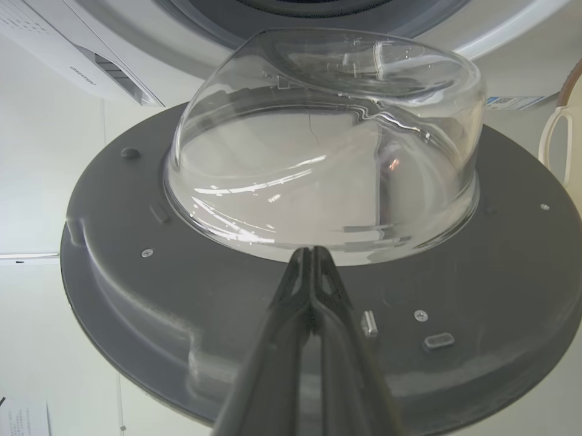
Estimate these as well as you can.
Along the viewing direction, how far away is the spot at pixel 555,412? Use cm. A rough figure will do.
52

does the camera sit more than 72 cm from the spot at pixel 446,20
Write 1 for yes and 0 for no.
0

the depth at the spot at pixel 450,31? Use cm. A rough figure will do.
34

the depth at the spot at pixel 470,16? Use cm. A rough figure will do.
31

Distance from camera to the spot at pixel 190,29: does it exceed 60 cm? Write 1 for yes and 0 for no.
0

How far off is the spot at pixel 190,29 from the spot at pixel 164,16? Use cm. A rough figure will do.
3

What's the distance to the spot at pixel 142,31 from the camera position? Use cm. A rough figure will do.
33

